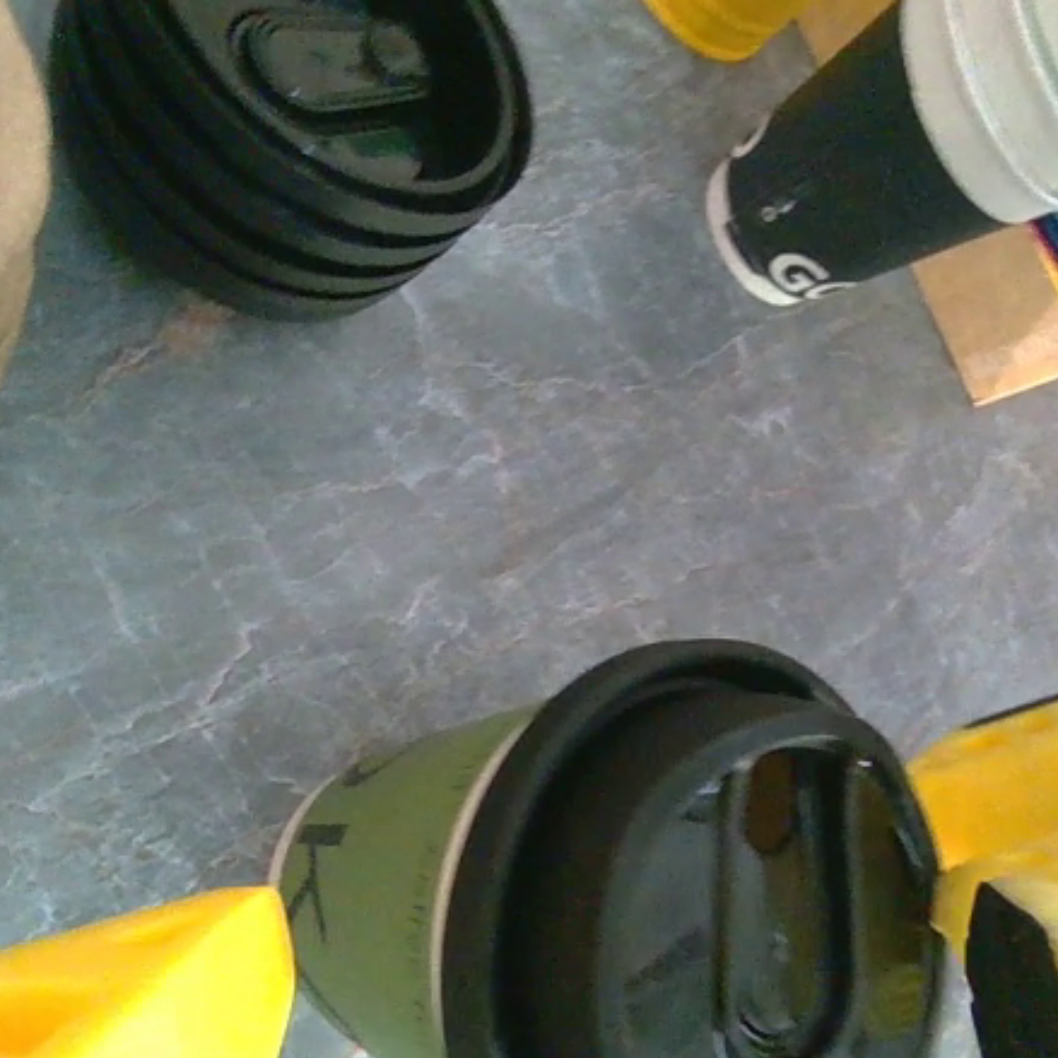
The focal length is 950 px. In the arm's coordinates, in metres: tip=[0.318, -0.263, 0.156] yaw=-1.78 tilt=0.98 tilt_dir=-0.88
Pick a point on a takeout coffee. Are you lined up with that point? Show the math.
Takeout coffee: pixel (649, 917)
Spot straight below the gripper: (173, 882)
Offset right in the image: about 0.024 m
Offset up in the image: about -0.001 m
Image right, in the arm's axes = (cos(yaw), sin(yaw)) = (cos(-1.78), sin(-1.78)) = (-0.208, -0.978)
Image up, in the arm's axes = (-sin(yaw), cos(yaw)) = (0.978, -0.208)
Move = offset right * image right + offset up * image up = 0.024 * (-0.208, -0.978) + (-0.001) * (0.978, -0.208) = (-0.006, -0.023) m
Target = tip + move = (0.318, -0.263) + (-0.006, -0.023) = (0.312, -0.286) m
Length of the move = sqrt((-0.006)^2 + (-0.023)^2) = 0.024 m
Lined up (within 0.02 m)? 0.024 >= 0.02, so no
